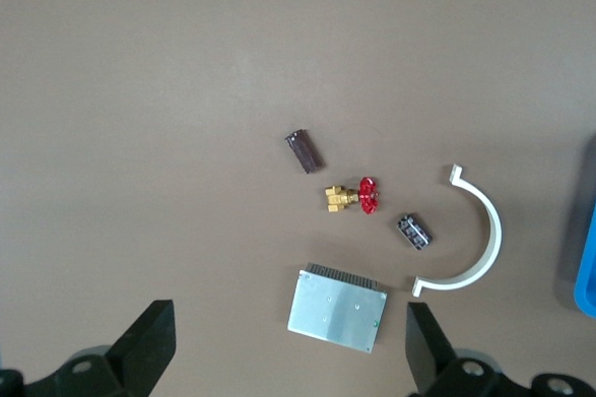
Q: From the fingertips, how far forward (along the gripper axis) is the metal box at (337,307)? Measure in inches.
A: 15.6 inches.
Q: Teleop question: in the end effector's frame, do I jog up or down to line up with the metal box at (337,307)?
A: Down.
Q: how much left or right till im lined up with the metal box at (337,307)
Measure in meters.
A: Right by 0.043 meters.
